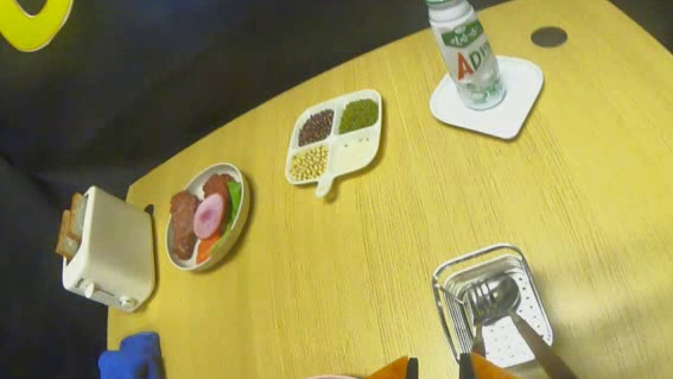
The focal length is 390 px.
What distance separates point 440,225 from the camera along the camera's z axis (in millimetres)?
412

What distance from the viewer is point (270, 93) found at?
789 millimetres

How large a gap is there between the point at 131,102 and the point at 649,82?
96.7 cm

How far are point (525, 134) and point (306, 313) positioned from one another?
35.7cm

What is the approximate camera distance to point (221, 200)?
611 mm

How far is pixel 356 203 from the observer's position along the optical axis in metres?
0.495

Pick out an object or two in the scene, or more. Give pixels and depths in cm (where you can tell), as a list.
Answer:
- white coaster [513,109]: 44.4 cm
- small rectangular wire cutlery holder [494,304]

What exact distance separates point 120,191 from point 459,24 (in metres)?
1.025

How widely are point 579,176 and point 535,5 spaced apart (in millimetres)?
438

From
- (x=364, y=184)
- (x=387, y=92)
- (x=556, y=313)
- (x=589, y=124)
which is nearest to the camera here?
(x=556, y=313)

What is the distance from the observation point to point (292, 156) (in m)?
0.600

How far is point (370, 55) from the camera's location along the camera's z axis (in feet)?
2.307

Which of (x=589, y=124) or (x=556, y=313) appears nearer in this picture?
(x=556, y=313)

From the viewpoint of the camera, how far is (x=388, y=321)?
1.241 feet

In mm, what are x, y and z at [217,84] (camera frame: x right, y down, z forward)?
(-258, -246, 766)

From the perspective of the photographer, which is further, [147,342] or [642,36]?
[147,342]

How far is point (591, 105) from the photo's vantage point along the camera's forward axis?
0.393 metres

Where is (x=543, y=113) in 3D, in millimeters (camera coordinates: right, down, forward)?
(249, -113, 424)
